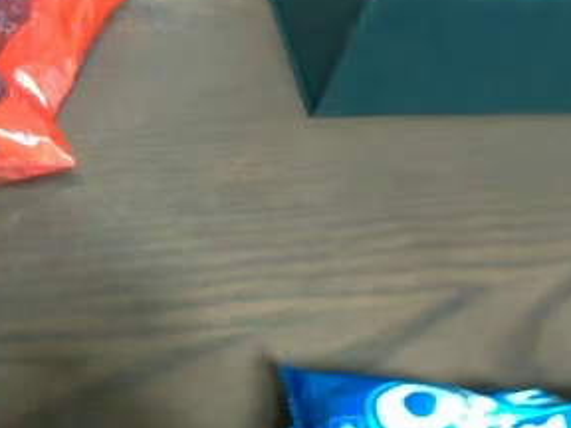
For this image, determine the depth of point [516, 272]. The depth is 30.8 cm.
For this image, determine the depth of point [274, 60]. The depth is 34.3 cm.
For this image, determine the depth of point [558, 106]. The depth is 37.3 cm.
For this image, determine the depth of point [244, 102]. The depth is 32.0 cm.
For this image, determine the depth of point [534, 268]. The depth is 31.3 cm.
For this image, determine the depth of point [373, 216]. The depth is 30.2 cm.
